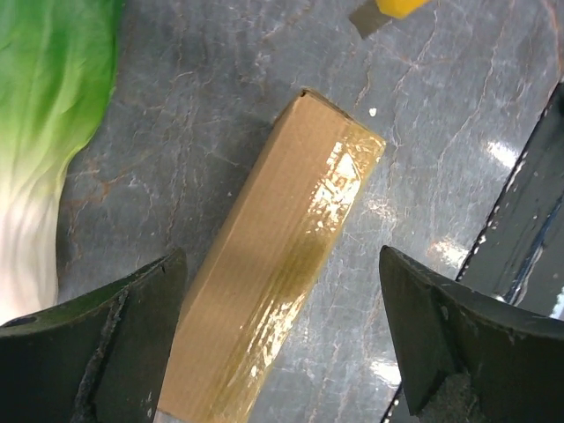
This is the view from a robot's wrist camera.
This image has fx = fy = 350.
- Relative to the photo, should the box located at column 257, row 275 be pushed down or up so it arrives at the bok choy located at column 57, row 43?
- Up.
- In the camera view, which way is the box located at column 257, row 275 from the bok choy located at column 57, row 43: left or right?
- Right.
